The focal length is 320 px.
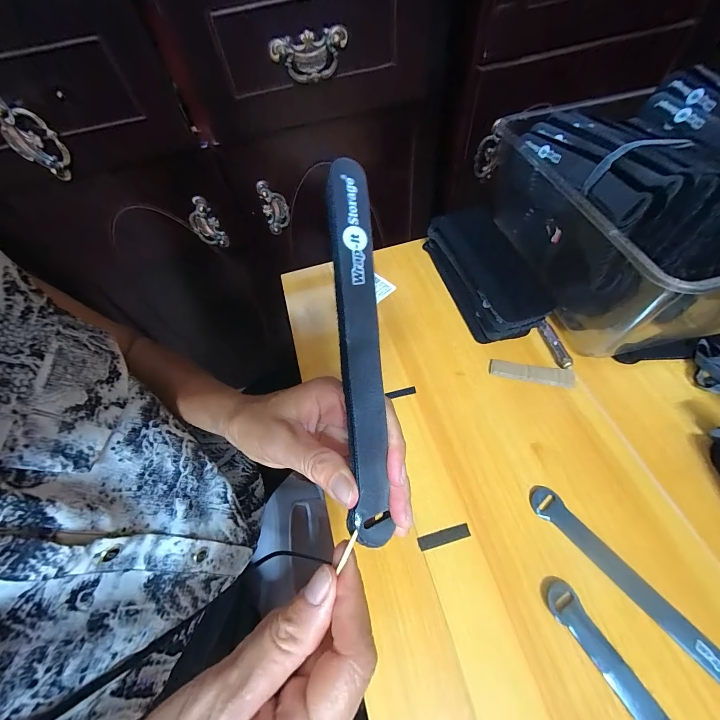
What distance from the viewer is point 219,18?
0.33 meters

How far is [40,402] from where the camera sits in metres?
0.18

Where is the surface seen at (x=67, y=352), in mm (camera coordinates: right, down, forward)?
(-176, -4, 191)

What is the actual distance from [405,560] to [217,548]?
16.7 centimetres

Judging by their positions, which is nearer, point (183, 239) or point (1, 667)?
point (1, 667)

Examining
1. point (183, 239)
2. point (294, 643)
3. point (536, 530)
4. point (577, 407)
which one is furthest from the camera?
point (183, 239)

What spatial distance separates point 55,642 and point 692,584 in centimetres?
44.8

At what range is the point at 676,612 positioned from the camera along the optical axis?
0.808ft

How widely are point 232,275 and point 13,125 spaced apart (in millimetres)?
328

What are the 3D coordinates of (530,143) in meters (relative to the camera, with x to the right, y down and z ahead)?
(0.203, -0.257, 0.376)

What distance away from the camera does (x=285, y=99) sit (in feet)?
1.34

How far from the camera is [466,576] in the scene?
0.886 ft

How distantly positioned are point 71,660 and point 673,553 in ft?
1.44

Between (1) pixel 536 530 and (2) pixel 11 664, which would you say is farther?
(1) pixel 536 530

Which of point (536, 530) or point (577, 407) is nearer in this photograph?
point (536, 530)

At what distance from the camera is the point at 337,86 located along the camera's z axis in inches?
15.84

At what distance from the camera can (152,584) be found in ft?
0.78

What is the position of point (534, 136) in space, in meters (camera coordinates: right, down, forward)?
(0.207, -0.264, 0.376)

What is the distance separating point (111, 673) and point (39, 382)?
19.2cm

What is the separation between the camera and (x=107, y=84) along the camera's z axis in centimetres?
35.9

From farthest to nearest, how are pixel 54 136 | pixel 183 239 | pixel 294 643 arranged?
1. pixel 183 239
2. pixel 54 136
3. pixel 294 643

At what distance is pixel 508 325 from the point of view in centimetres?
36.9

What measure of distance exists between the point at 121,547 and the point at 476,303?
0.42 m
